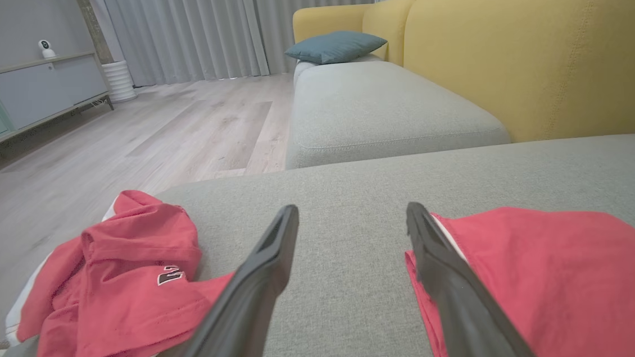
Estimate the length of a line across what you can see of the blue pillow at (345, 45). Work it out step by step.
Physical size ≈ 65.4 cm
Endpoints: (285, 51), (385, 42)
Size in the image = √((385 − 285)² + (51 − 42)²) = 100 px
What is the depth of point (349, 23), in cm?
257.8
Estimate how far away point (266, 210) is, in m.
0.36
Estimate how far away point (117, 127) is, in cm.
199.0
